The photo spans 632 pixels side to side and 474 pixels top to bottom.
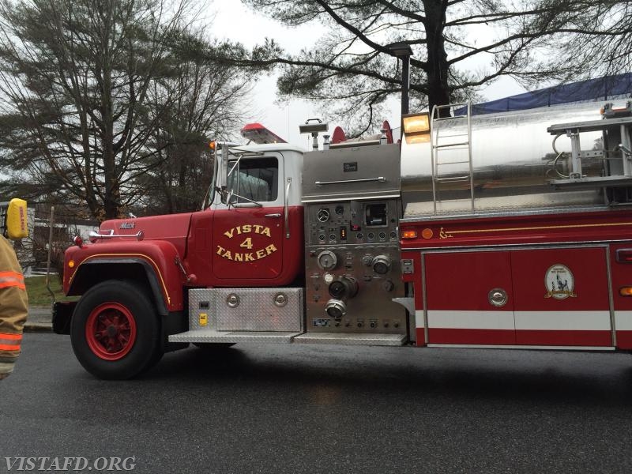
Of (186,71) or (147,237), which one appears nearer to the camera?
(147,237)

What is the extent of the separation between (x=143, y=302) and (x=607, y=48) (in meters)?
7.25

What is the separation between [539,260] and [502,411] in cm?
128

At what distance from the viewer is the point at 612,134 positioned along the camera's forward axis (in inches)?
165

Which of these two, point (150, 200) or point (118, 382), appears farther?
point (150, 200)

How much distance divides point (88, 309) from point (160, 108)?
884 centimetres

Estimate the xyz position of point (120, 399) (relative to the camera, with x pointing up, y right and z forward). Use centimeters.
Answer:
(-149, -180, 489)

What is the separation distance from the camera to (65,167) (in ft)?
42.9

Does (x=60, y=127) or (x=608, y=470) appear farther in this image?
(x=60, y=127)

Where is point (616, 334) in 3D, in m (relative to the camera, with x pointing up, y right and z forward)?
(-0.76, 2.34, 4.12)

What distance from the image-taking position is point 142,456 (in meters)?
3.52

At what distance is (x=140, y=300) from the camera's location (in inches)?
217

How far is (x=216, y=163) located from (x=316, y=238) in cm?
148

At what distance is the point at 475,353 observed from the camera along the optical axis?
6.99 meters

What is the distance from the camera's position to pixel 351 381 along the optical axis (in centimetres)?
546

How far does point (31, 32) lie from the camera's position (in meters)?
11.8

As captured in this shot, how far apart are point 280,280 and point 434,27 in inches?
257

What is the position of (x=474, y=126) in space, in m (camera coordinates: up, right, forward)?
(1.01, 1.46, 4.88)

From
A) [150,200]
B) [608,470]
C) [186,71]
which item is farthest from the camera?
[150,200]

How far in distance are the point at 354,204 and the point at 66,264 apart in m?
3.23

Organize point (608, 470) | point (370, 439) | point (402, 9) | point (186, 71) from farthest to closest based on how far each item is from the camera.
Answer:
point (186, 71) > point (402, 9) > point (370, 439) > point (608, 470)

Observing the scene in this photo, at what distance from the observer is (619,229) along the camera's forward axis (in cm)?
414

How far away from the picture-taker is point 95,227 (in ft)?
50.5
